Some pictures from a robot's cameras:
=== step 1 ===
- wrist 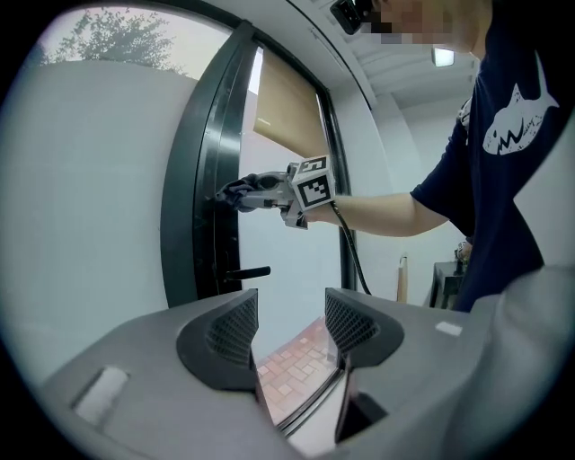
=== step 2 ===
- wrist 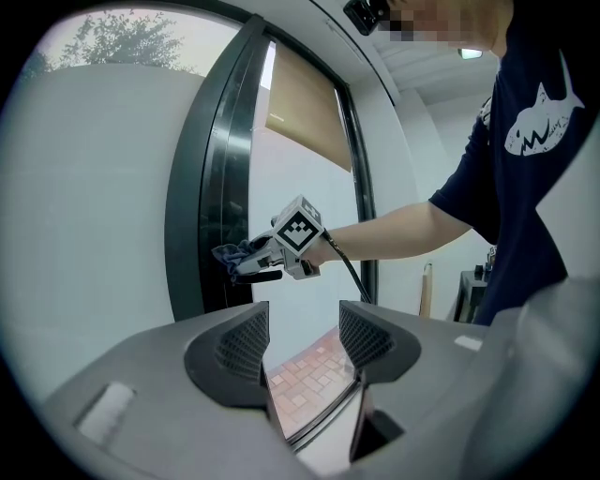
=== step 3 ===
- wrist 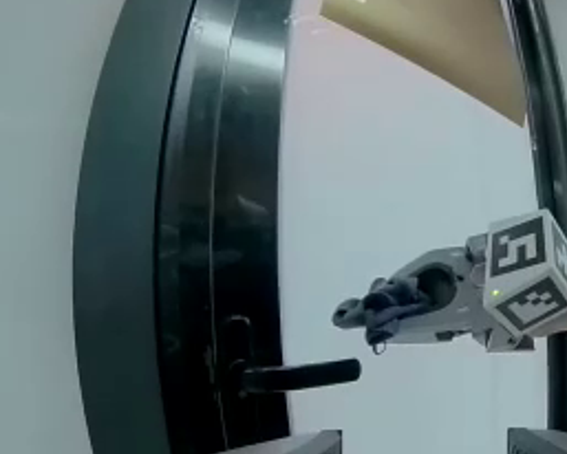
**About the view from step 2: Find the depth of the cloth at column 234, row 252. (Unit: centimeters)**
Somewhere near 27.8 centimeters.

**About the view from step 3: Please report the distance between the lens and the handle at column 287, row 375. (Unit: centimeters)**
Estimated at 28.9 centimeters.

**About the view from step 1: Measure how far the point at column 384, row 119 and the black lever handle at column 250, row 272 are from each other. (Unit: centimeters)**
Best guess: 187.2 centimeters.

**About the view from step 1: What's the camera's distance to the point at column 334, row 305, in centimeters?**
Roughly 7.9 centimeters from the viewpoint.

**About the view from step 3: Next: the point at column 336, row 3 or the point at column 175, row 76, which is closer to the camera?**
It looks like the point at column 175, row 76 is nearer.

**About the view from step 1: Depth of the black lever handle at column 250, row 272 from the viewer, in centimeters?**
Somewhere near 30.9 centimeters.

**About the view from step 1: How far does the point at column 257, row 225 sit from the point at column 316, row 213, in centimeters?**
About 20.7 centimeters apart.

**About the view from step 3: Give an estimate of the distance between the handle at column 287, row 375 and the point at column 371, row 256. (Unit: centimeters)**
Straight line: 20.7 centimeters.

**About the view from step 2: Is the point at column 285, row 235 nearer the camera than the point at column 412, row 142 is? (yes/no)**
Yes.

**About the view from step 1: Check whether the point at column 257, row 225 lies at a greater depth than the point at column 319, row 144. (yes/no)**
No.

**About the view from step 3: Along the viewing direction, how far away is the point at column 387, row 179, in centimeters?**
That's 46.7 centimeters.

